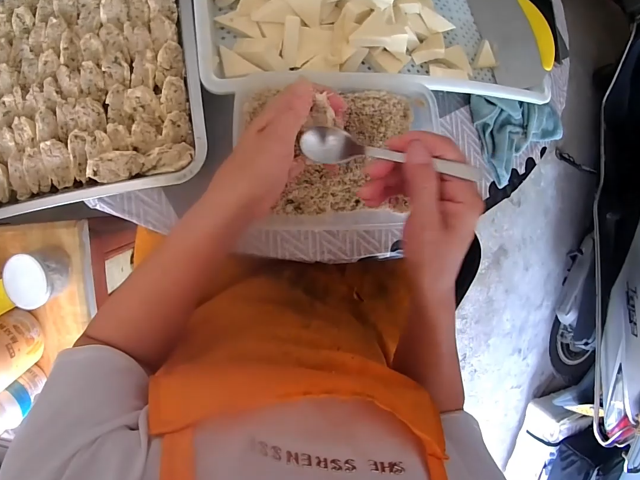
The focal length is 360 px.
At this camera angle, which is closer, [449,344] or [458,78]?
[449,344]

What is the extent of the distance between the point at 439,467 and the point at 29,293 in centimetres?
52.7

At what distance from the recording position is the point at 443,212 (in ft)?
0.801

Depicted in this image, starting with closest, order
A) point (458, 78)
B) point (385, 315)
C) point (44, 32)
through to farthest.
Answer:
point (44, 32)
point (458, 78)
point (385, 315)

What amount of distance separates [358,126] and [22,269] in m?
0.472

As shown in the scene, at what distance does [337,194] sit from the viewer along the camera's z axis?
1.246 feet

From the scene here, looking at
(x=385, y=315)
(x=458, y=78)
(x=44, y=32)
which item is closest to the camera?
(x=44, y=32)

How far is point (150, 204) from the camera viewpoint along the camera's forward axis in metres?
0.369

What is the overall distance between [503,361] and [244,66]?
1461 mm

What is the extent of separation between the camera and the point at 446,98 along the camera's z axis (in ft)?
1.405

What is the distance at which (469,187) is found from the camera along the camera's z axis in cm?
24.0

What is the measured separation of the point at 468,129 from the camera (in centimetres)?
44.3

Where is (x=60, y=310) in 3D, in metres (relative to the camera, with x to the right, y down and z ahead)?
(-0.419, 0.113, 0.475)

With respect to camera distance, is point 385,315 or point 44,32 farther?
point 385,315

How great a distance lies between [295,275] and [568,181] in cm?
143.0

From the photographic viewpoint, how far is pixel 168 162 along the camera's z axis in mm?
329

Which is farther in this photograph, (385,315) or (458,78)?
(385,315)

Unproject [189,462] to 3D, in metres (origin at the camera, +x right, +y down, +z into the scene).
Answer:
(-0.067, 0.123, 0.163)

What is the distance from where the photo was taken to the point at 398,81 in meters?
0.362

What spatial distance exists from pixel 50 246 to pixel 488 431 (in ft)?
5.739

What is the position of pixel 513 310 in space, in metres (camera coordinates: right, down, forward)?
(0.795, 0.262, 1.301)

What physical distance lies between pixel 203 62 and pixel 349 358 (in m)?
0.323

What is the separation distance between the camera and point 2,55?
266 mm
